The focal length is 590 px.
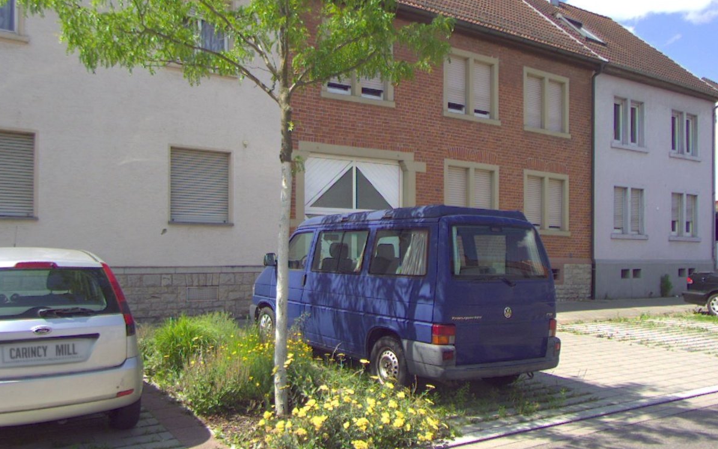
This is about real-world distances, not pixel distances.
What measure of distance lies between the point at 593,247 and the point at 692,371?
12.4 metres

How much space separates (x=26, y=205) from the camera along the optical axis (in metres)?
10.0

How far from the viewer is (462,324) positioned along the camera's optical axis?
584 centimetres

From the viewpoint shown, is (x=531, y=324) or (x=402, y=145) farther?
(x=402, y=145)

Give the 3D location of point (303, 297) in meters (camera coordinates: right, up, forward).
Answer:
(-0.73, -0.92, 7.70)

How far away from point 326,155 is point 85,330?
10340mm

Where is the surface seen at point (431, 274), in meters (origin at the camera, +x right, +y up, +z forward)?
(0.70, -0.47, 5.85)

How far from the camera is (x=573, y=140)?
1954cm

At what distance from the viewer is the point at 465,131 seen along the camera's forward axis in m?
16.6

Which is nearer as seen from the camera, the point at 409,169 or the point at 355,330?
the point at 355,330

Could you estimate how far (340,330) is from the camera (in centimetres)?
691

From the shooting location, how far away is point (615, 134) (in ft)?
69.9

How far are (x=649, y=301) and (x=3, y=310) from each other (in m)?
17.7

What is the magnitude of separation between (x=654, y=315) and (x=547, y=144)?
20.5ft

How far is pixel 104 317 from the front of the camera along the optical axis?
425cm

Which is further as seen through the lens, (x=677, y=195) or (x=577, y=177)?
(x=677, y=195)

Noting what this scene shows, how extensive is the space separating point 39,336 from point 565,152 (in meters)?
17.7

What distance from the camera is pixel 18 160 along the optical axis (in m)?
9.95

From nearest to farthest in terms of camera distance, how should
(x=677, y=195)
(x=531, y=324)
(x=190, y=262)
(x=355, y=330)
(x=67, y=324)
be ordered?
(x=67, y=324), (x=531, y=324), (x=355, y=330), (x=190, y=262), (x=677, y=195)

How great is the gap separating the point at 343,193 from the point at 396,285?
8375mm

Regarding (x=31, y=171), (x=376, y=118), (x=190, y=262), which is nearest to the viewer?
(x=31, y=171)

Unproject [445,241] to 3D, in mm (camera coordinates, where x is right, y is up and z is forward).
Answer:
(839, -160, 5936)

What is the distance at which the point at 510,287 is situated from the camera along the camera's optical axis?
6.20m
